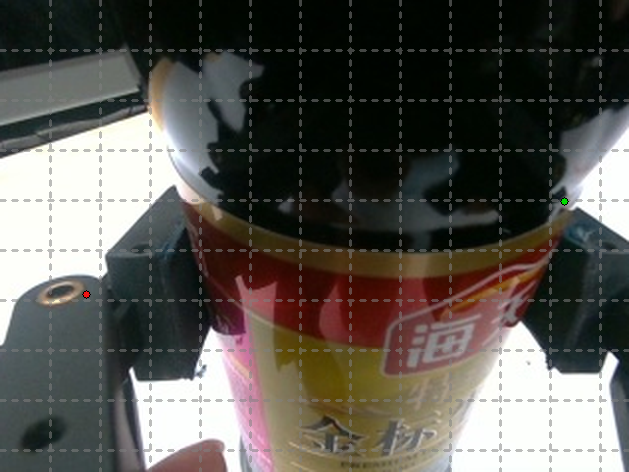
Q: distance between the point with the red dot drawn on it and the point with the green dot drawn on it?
Around 79 millimeters.
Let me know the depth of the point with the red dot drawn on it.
Around 76 millimeters.
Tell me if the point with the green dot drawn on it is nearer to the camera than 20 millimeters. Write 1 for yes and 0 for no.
0
